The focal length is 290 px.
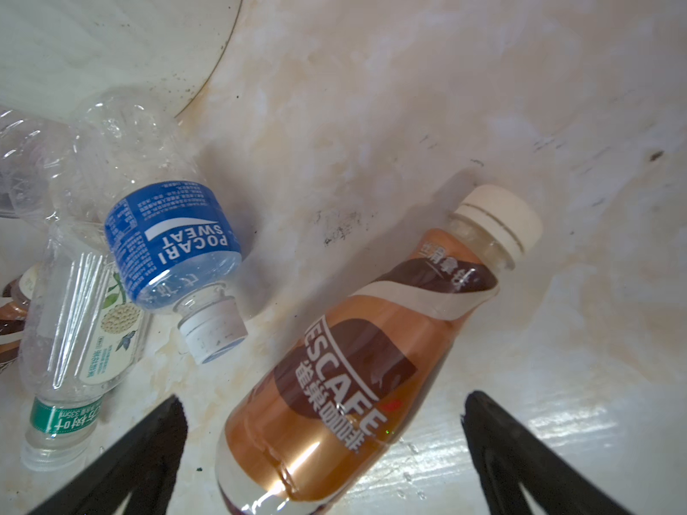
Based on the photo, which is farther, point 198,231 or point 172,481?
point 198,231

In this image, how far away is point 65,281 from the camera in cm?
18.1

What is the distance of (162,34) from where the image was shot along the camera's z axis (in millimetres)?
168

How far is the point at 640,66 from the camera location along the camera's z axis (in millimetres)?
133

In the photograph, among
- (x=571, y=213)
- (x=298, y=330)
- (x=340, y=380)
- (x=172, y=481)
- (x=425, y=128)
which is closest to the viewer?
(x=172, y=481)

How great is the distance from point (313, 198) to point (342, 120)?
4.8 cm

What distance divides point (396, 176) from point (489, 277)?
2.87 inches

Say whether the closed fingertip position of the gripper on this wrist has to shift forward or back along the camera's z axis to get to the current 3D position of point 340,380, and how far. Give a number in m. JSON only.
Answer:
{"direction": "forward", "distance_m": 0.018}

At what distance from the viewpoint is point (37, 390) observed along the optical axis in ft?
0.62

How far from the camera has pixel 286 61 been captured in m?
0.19

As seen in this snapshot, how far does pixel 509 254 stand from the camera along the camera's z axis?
0.12 metres

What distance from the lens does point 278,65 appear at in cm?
19.2

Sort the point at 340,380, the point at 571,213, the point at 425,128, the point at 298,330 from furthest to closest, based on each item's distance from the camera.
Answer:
the point at 298,330, the point at 425,128, the point at 571,213, the point at 340,380

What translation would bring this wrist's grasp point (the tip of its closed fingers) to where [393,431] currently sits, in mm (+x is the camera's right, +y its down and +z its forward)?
(25, 17, 21)

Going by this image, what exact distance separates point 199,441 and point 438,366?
0.609ft

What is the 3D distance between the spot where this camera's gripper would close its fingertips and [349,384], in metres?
0.02

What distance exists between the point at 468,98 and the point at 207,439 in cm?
26.4

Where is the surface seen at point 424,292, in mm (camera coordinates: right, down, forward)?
(33, 13, 121)

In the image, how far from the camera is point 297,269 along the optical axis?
0.603 feet

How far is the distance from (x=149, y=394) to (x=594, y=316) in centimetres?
29.2

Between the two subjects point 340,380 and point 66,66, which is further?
point 66,66

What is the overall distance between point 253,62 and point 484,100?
6.10 inches

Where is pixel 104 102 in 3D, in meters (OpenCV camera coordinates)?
(-0.161, -0.097, 0.180)

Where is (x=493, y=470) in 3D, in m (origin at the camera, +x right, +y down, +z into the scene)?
(0.043, 0.058, 0.089)

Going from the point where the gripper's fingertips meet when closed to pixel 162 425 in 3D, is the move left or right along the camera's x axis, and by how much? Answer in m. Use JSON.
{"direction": "left", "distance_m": 0.047}

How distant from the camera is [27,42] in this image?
130 mm

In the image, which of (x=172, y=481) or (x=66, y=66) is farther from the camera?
(x=66, y=66)
